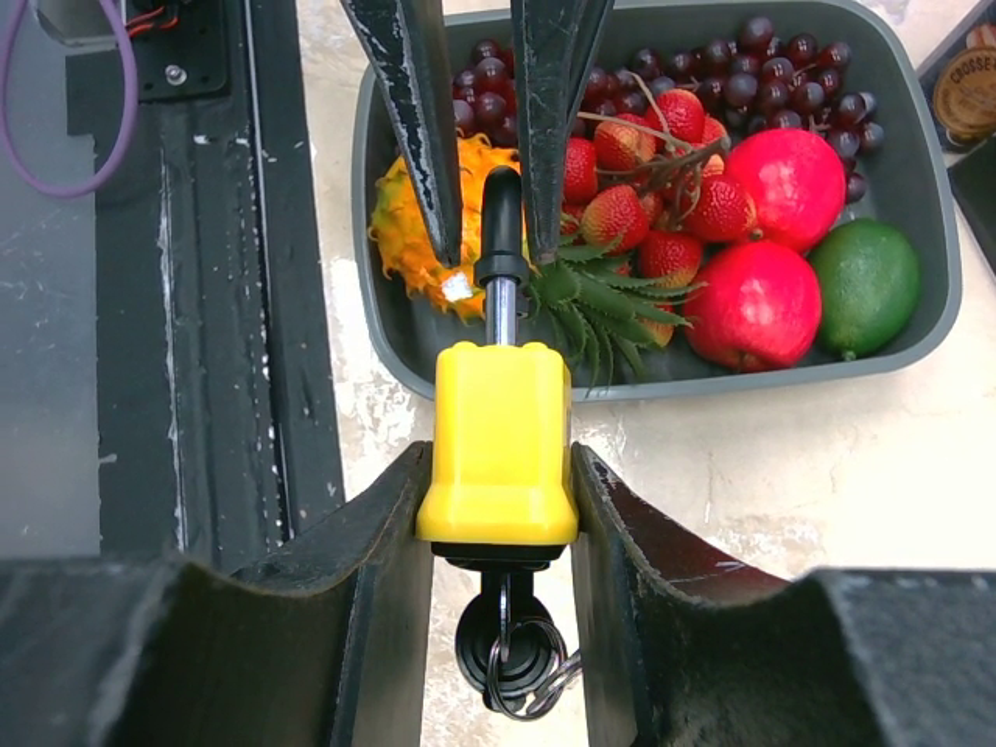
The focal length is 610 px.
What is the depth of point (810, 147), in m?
0.358
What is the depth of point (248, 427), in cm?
39.4
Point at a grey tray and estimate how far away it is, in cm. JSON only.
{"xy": [908, 182], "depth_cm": 38.4}
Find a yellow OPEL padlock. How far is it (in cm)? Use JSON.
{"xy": [500, 490], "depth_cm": 10.4}
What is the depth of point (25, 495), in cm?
38.1
